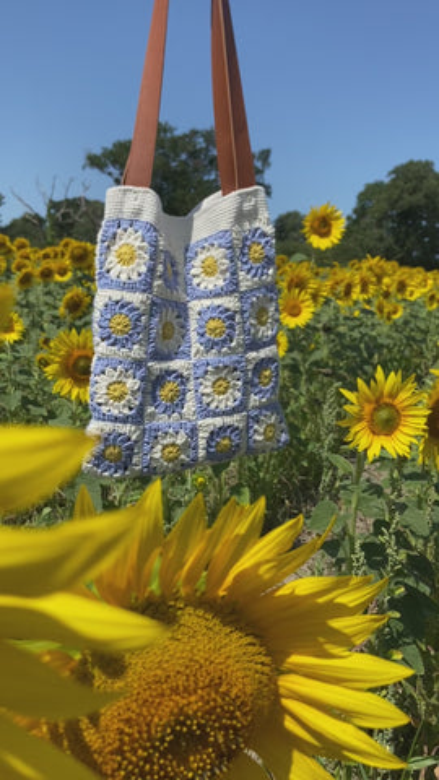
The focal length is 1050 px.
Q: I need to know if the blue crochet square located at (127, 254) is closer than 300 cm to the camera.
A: Yes
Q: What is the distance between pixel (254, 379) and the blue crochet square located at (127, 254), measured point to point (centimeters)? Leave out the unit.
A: 20.3
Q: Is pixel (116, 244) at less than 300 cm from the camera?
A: Yes
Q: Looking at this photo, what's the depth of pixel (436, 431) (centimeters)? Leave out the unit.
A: 124.2
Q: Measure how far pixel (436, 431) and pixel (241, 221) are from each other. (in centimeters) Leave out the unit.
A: 34.3
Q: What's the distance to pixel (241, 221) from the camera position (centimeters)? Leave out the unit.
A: 114.6
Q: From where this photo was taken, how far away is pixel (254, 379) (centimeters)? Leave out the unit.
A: 118.4
